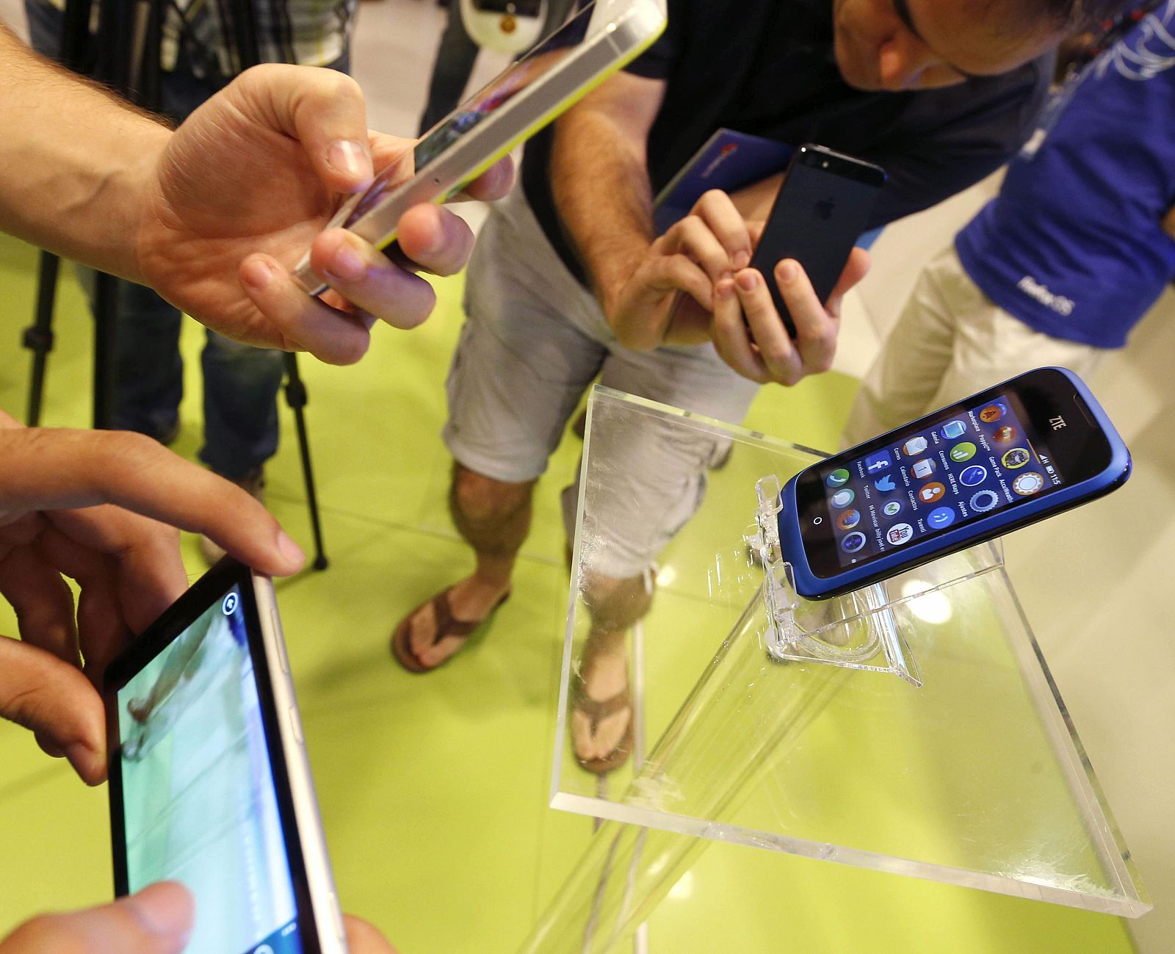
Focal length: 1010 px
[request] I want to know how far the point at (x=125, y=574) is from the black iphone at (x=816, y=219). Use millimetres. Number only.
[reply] 371
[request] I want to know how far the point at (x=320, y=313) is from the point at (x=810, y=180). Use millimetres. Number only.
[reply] 262
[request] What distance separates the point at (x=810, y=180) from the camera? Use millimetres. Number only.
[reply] 520
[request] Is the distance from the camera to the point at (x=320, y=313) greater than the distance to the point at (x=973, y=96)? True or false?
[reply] false
